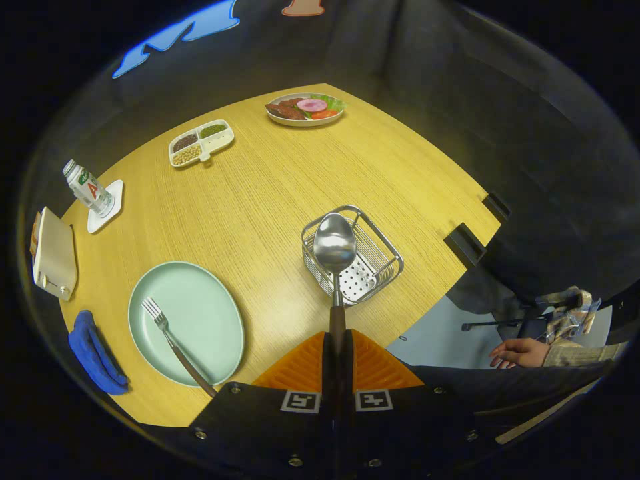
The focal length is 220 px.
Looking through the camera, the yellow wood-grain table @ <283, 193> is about 35.6 centimetres away.
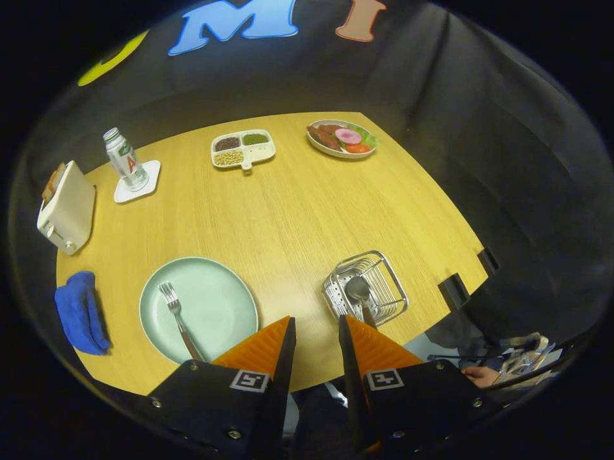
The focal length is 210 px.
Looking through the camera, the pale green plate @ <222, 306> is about 27.2 centimetres away.
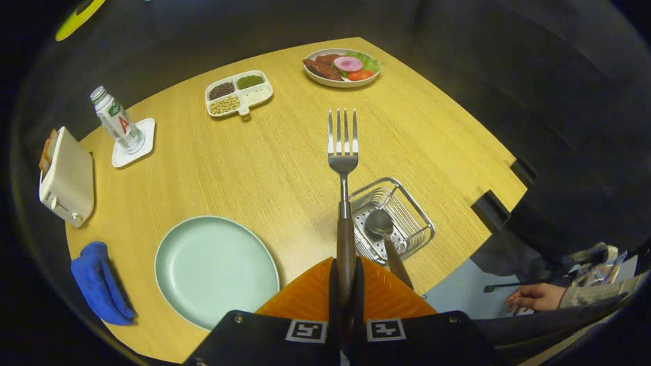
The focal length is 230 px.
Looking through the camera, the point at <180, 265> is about 26.8 centimetres away.
